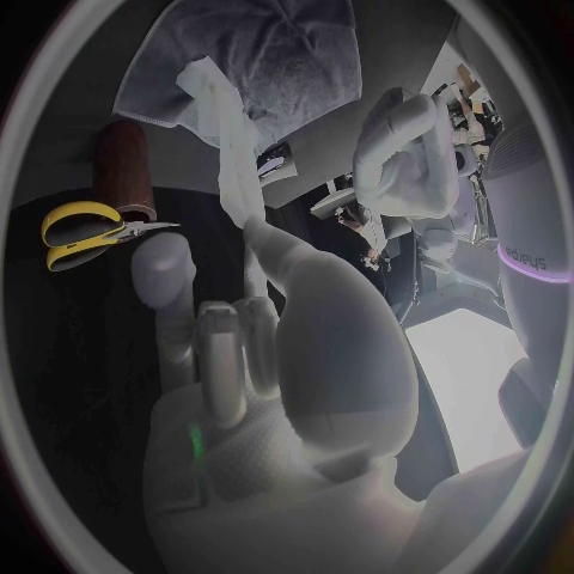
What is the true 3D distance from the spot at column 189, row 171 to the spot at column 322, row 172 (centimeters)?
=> ~48.0 centimeters
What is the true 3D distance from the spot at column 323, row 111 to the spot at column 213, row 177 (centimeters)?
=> ~27.1 centimeters
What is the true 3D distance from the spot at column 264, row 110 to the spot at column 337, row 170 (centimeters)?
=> ~47.1 centimeters
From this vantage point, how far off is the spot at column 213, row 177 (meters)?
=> ~0.330 meters
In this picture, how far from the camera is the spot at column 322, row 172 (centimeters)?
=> ~55.6 centimeters
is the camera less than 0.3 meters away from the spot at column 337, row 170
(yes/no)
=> No
